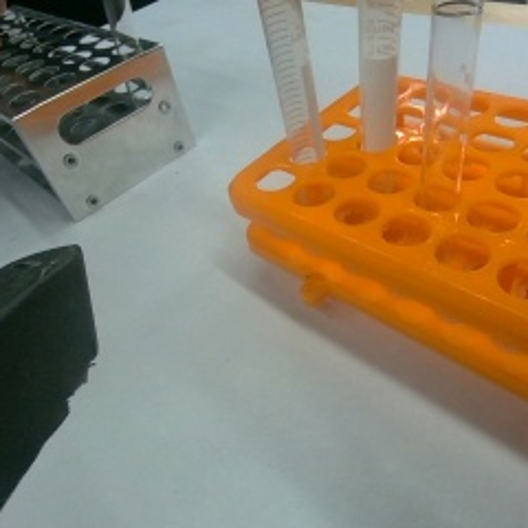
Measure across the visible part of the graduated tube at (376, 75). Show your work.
True span ≈ 1.4 cm
Edges: (361, 75), (397, 75)
Span in pixels = 397 - 361 = 36 px
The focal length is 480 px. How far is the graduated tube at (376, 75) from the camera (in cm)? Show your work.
Distance from the camera = focal length * true span / span in pixels = 480 * 1.4 / 36 = 18.7 cm
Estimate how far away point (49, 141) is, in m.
0.273
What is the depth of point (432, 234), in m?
0.170
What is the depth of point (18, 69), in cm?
30.6
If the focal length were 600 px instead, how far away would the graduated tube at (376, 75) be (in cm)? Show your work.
Distance from the camera = focal length * true span / span in pixels = 600 * 1.4 / 36 = 23.3 cm
